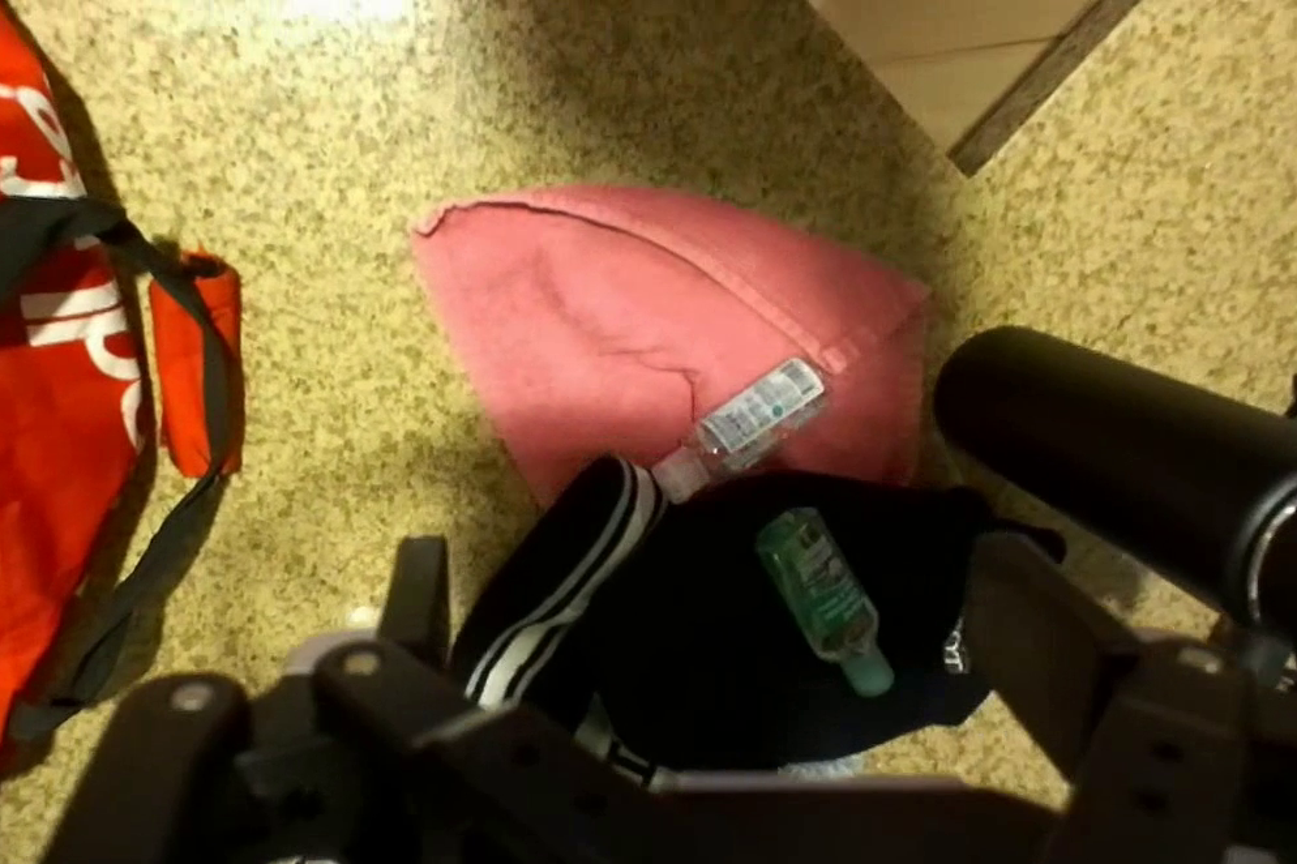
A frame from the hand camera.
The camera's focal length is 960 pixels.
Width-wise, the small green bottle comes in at 39 mm.
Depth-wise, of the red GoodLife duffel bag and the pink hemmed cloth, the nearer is the red GoodLife duffel bag.
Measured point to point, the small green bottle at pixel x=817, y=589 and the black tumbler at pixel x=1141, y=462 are 164 mm apart.
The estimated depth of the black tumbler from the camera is 376 mm.
